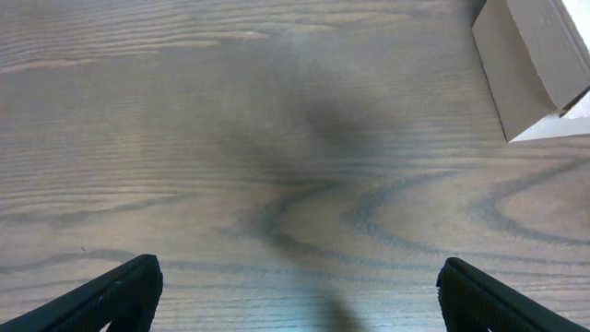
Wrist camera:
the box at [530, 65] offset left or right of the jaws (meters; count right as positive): +0.183
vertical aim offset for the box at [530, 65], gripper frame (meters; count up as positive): +0.041
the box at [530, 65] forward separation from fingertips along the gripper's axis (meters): 0.173
